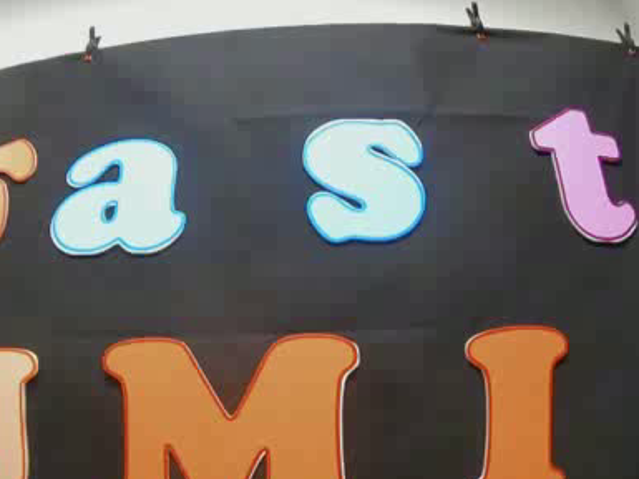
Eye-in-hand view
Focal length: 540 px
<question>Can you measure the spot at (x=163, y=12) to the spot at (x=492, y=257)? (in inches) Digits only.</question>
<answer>39.1</answer>
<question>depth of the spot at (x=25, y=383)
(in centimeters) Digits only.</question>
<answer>77.2</answer>
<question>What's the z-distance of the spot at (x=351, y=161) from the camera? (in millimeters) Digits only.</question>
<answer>935</answer>
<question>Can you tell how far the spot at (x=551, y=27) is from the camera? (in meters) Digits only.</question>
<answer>1.308</answer>
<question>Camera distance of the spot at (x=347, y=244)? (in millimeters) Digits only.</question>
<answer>871</answer>
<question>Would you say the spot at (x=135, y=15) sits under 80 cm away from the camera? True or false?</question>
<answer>False</answer>
